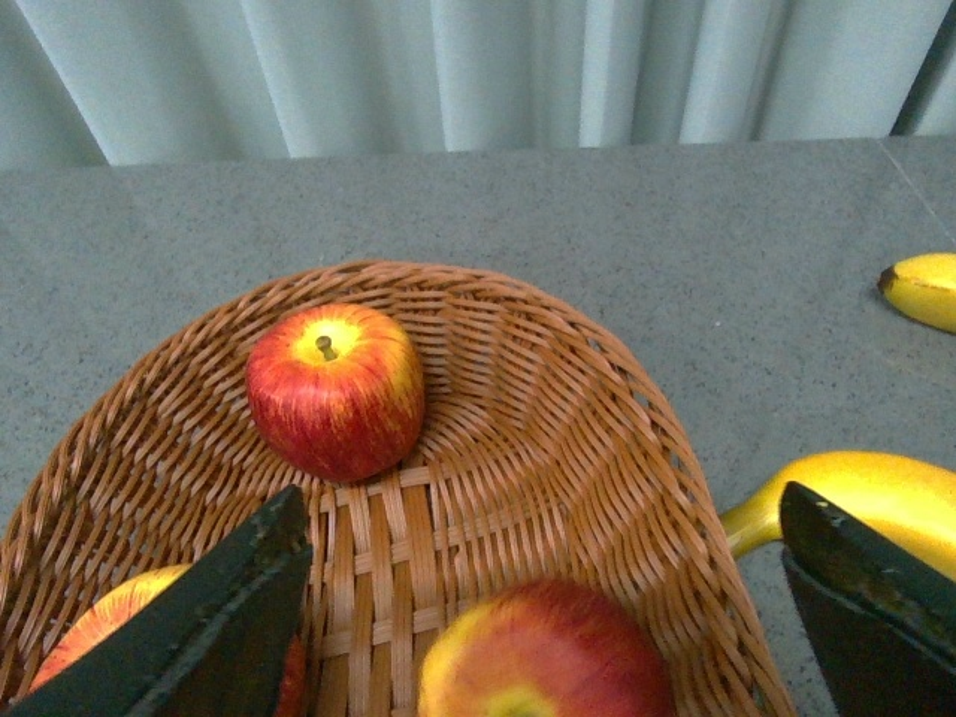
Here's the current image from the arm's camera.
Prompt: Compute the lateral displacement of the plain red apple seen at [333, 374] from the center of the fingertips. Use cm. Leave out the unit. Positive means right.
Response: -6.2

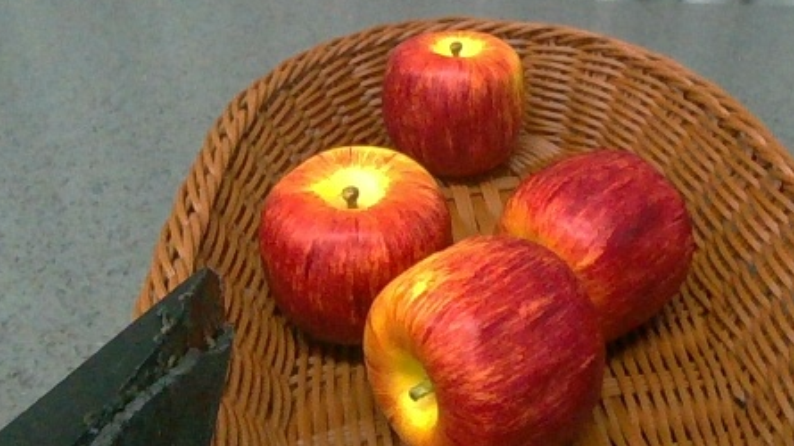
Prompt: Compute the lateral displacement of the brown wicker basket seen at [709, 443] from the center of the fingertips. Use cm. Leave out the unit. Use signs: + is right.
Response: +7.9

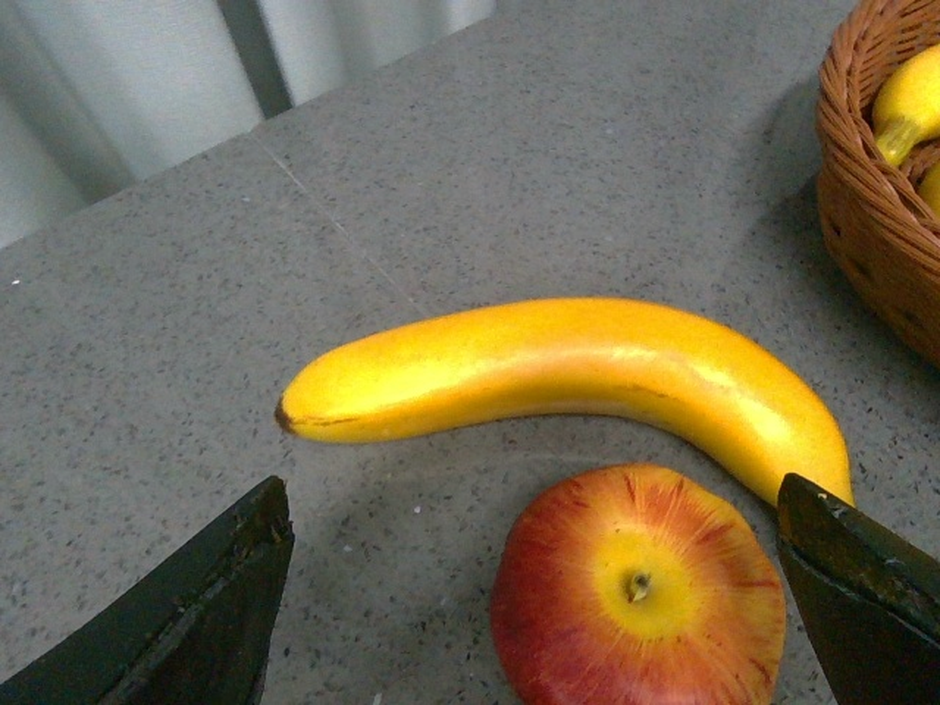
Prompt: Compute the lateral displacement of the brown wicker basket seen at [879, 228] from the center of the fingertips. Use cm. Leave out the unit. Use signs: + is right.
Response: +12.6

